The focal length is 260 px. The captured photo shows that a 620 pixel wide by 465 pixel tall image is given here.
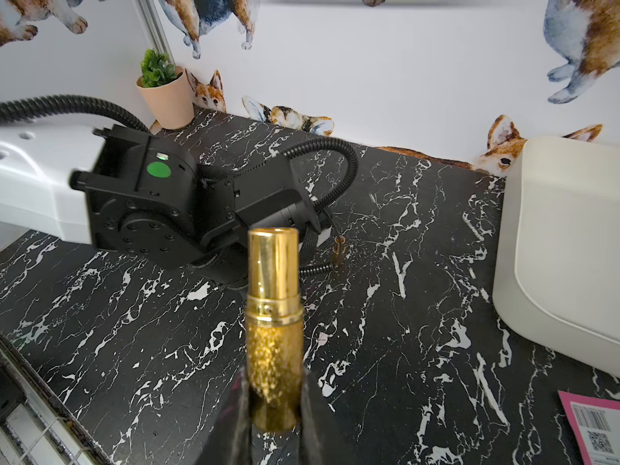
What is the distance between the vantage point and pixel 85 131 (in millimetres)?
163

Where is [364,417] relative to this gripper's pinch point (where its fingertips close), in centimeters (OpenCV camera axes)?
(7.6, 16.1, 23.5)

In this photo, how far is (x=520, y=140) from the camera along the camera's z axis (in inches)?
21.87

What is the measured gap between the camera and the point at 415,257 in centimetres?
46.8

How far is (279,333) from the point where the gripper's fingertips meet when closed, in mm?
28

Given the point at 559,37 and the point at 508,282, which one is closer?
the point at 508,282

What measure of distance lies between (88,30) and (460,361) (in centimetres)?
98.7

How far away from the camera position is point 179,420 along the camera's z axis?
0.319 m

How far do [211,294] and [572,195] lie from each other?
66.8 cm

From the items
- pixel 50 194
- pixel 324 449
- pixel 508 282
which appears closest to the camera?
pixel 324 449

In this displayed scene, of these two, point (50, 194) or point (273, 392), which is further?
point (50, 194)

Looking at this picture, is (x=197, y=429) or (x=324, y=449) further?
(x=197, y=429)

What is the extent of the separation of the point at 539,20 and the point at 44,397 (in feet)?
2.977

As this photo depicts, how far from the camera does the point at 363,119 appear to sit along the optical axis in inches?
25.85

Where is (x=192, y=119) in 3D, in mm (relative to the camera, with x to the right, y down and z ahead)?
(-368, -328, 770)

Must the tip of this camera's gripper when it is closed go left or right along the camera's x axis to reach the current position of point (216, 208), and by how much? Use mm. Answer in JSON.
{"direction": "left", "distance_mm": 65}

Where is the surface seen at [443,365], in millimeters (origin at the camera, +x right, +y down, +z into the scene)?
(173, 164, 367)

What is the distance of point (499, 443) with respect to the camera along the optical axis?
12.57 inches

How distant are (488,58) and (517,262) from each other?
344 mm

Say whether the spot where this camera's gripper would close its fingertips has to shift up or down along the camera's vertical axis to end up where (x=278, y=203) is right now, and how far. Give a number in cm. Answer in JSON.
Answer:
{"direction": "up", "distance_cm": 7.2}

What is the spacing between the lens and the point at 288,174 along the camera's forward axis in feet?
0.653

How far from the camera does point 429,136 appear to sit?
0.619 metres

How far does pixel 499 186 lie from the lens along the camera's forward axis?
56.2cm

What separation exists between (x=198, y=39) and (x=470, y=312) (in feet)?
2.862

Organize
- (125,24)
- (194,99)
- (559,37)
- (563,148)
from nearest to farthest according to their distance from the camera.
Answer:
(559,37) < (563,148) < (125,24) < (194,99)

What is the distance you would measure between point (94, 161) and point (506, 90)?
2.079ft

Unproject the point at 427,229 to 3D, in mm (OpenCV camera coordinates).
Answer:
(208, -5, 502)
